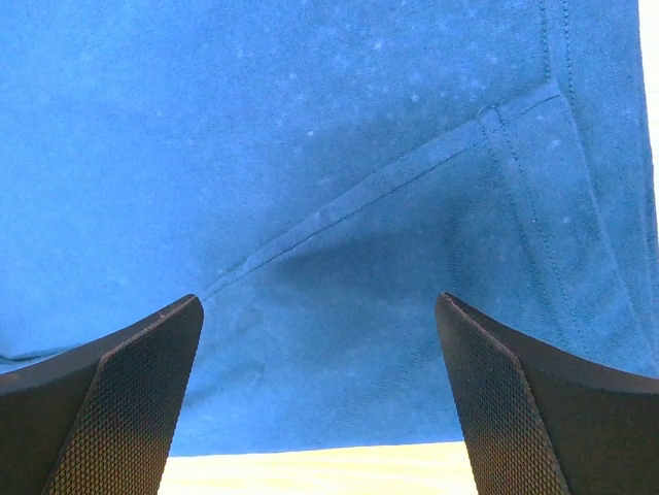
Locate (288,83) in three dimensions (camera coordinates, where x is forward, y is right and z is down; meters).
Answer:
(0.161, -0.017, -0.067)

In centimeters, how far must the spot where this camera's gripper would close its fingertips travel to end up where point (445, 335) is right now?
4.7

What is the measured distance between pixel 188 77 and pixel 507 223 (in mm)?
145

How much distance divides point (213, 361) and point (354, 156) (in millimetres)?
135

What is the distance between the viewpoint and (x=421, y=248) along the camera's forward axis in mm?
166

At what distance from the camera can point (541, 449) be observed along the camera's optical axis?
2.93 inches

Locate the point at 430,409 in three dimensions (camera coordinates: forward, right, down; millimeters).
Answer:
(188, 46, 75)

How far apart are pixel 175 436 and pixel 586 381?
24.5cm

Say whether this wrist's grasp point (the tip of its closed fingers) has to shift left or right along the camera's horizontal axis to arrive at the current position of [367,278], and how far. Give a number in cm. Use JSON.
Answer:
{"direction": "right", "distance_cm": 2.1}

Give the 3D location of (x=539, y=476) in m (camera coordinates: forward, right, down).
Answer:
(0.076, 0.039, 0.043)

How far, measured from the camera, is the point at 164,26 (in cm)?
16.9

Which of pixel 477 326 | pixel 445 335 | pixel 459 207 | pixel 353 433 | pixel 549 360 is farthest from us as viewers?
pixel 353 433

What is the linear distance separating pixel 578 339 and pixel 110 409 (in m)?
0.16

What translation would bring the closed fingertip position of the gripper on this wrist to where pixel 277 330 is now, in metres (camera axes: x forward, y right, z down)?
(0.051, -0.021, 0.020)

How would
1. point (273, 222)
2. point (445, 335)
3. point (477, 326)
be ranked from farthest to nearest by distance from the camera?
point (273, 222)
point (445, 335)
point (477, 326)

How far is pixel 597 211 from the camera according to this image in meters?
0.14

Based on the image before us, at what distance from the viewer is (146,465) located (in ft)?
0.34

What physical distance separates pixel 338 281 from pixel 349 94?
3.09 inches

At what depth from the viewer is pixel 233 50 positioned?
164 millimetres

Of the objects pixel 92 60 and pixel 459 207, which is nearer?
pixel 459 207

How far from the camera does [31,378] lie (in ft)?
0.25

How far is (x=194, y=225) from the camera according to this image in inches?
7.69

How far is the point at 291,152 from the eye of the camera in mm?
170

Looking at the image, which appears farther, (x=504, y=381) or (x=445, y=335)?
(x=445, y=335)

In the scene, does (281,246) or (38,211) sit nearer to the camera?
(281,246)

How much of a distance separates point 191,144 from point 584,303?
0.580 ft

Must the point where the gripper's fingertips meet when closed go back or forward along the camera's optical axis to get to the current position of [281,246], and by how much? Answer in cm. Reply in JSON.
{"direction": "forward", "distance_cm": 3.6}
